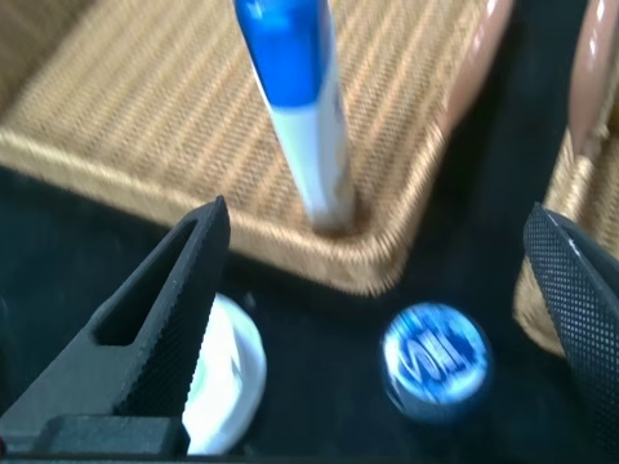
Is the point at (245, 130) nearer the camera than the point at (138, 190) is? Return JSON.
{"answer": false}

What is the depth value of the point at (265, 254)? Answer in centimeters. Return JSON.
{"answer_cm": 27.5}

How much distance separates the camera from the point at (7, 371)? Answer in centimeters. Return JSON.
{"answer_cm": 30.1}

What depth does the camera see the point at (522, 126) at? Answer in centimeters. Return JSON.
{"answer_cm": 29.6}

